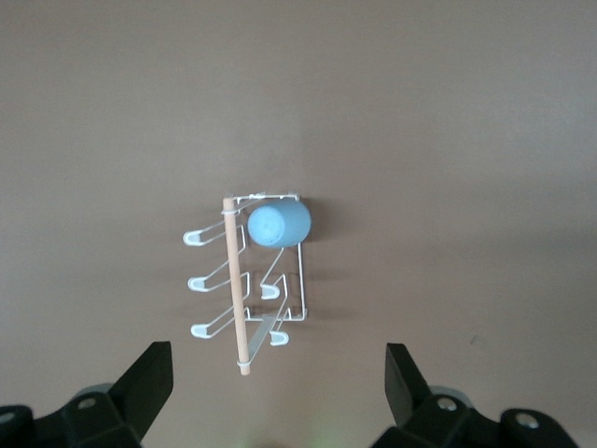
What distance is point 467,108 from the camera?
568 mm

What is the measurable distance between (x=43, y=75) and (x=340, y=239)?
621mm

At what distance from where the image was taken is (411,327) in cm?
64.4

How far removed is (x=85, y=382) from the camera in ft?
2.524

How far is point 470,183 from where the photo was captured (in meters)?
0.588

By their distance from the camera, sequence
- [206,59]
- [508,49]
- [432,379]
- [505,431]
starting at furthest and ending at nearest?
[432,379] → [206,59] → [508,49] → [505,431]

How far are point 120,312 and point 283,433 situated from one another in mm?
408

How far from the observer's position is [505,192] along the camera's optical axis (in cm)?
58.2

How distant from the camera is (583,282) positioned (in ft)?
1.933

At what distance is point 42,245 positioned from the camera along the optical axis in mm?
725

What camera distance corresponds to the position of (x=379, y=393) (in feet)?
2.218

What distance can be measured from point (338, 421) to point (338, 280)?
0.286 metres

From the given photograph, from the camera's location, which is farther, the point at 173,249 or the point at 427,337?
the point at 173,249

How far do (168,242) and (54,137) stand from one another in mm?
293

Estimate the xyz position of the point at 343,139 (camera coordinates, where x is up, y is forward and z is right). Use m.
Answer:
(0.148, 0.604, 0.071)

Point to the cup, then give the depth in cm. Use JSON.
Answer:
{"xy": [278, 225], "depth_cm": 48.0}

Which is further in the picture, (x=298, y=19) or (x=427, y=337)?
(x=427, y=337)

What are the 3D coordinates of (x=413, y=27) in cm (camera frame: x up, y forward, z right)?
(31.2, 55.9, 17.5)
